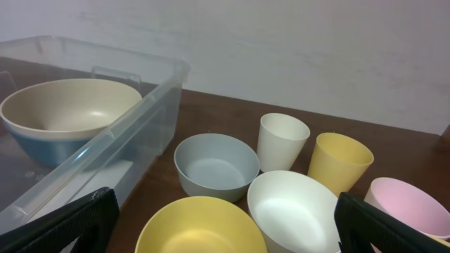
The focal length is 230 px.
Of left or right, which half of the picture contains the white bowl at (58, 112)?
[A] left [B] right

A

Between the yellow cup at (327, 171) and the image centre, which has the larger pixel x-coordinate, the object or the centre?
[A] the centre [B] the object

B

